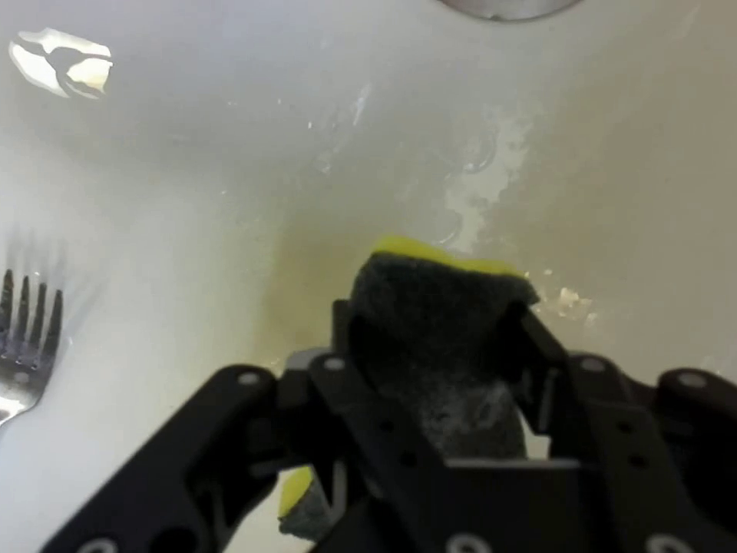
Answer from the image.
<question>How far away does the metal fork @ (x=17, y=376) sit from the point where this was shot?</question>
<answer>~22.5 centimetres</answer>
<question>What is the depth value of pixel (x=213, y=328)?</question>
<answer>~23.7 centimetres</answer>
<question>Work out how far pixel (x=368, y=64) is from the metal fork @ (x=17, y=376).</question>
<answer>~19.2 centimetres</answer>
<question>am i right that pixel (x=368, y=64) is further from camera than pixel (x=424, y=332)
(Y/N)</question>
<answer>Y</answer>
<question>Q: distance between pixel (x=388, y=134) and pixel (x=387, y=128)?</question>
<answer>~0.2 centimetres</answer>
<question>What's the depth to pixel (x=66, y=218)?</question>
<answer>~21.6 centimetres</answer>
